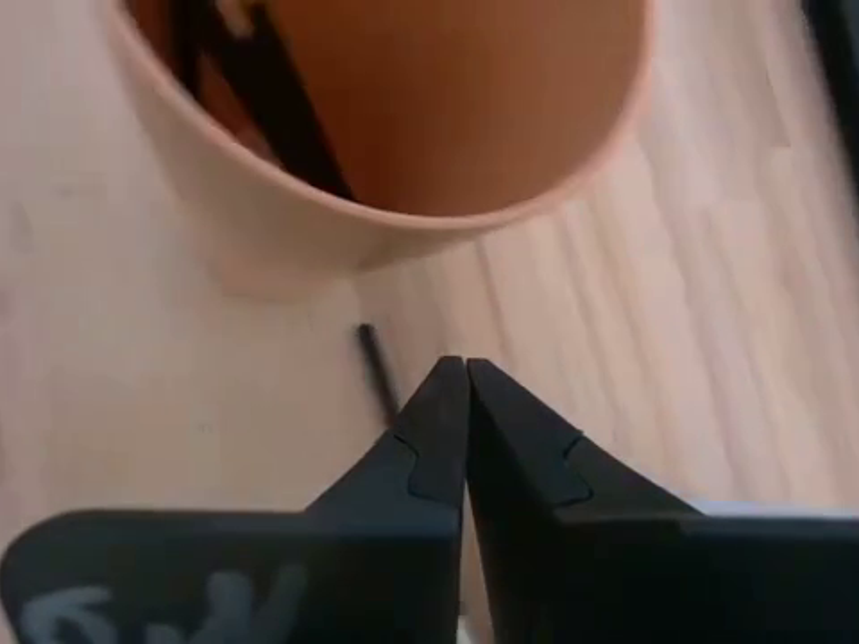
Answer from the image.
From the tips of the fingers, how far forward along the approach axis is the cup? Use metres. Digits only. 0.032
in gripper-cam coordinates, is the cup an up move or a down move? up
